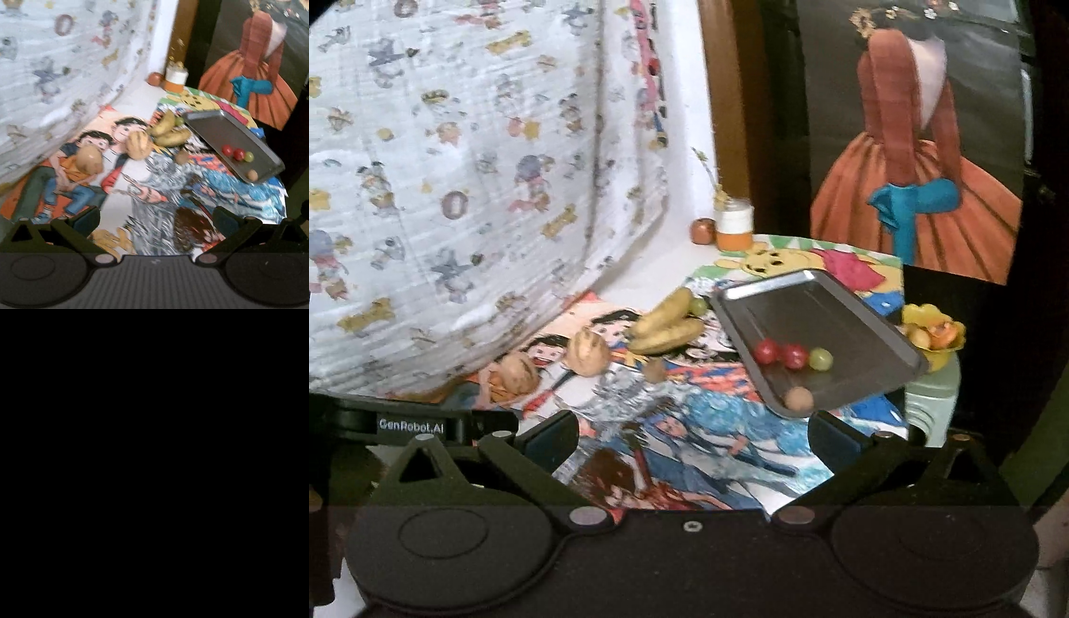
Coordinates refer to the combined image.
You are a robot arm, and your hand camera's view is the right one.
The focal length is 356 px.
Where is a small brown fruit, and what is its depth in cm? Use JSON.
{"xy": [799, 399], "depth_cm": 31.8}
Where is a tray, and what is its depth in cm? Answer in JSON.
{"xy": [869, 323], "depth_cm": 42.6}
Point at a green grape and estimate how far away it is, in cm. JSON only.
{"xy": [821, 359], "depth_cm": 36.5}
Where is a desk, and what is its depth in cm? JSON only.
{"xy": [641, 246], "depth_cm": 68.4}
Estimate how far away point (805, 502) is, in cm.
5.9
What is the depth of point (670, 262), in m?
0.707
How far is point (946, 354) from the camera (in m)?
0.632
